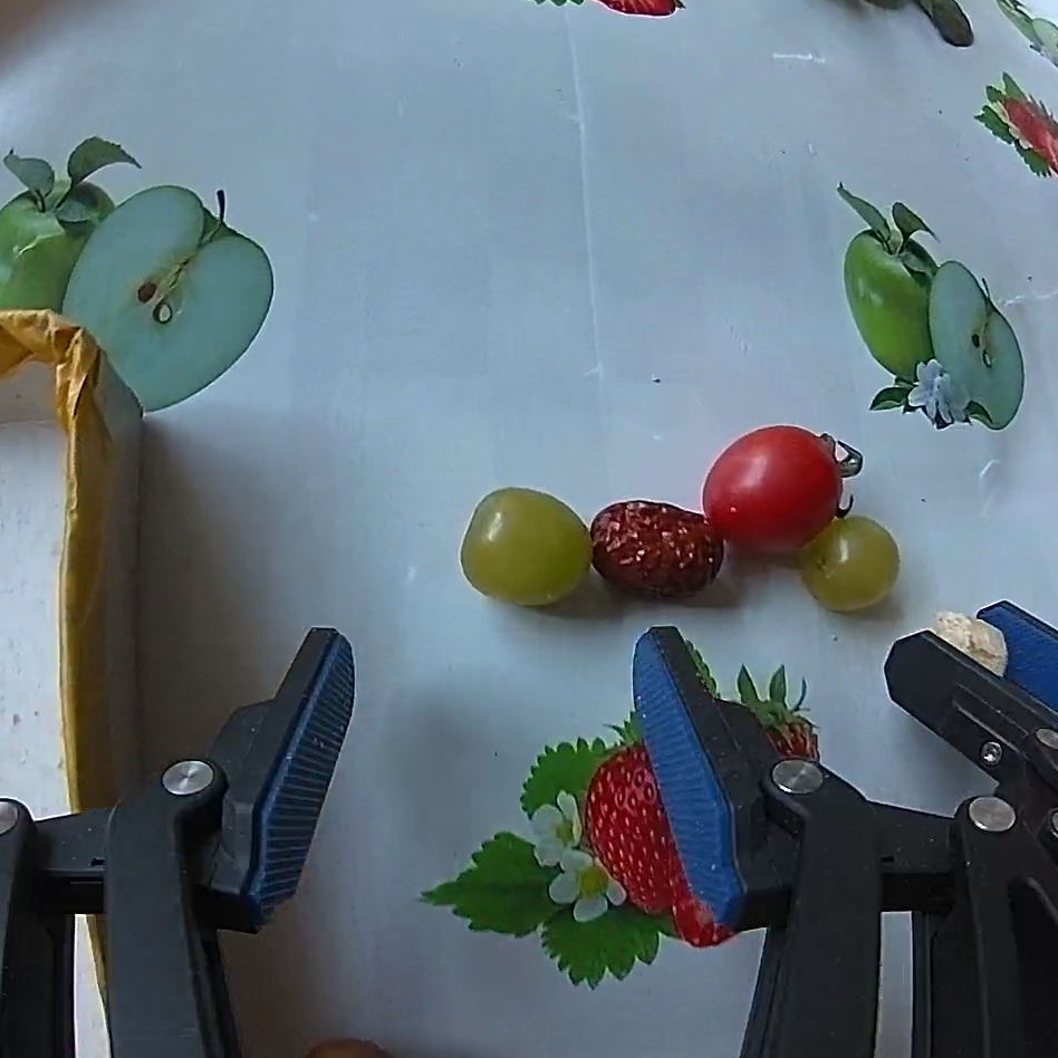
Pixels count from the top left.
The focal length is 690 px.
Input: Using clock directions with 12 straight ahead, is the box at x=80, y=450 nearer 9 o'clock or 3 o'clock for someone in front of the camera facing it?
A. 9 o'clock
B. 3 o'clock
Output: B
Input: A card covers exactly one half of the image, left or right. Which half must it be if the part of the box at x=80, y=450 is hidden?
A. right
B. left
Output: B
